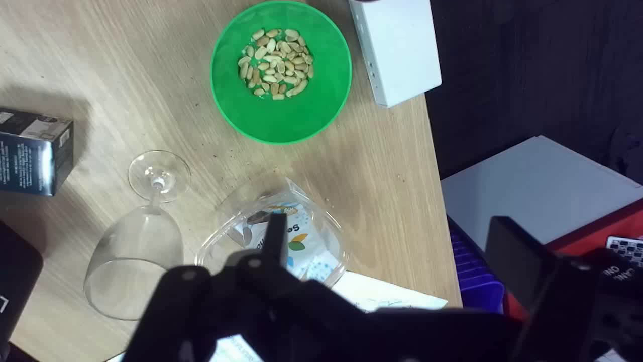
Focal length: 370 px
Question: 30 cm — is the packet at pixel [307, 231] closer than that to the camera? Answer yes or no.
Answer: No

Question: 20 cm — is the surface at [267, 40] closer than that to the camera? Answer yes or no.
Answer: No

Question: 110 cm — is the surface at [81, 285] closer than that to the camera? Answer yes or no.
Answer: Yes

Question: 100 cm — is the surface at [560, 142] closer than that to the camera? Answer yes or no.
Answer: No

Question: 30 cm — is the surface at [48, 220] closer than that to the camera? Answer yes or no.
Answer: No

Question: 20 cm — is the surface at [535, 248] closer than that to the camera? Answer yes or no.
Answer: Yes

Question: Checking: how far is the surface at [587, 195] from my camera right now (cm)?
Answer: 138.7 cm

